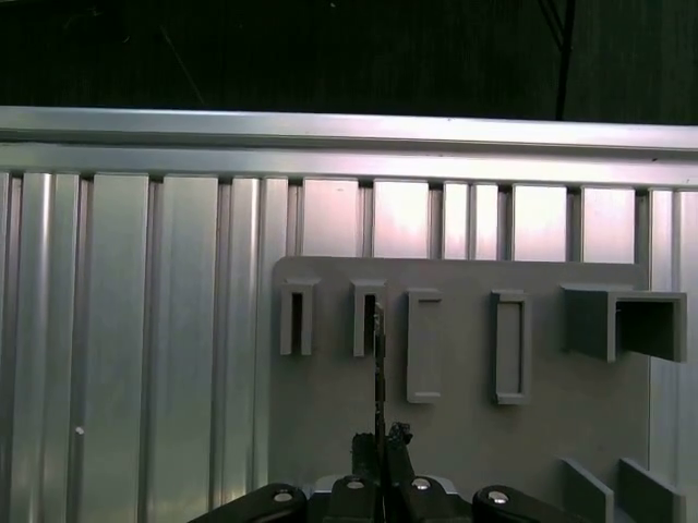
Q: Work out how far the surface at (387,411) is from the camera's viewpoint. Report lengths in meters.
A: 0.234 meters.
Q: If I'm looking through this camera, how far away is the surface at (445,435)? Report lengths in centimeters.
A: 23.5 centimeters.
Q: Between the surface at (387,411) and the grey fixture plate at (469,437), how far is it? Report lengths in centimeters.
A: 4.7 centimeters.
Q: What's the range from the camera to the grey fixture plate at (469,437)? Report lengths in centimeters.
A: 23.5 centimeters.
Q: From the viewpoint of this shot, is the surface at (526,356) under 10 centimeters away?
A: No.
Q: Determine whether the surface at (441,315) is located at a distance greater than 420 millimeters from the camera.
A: No.
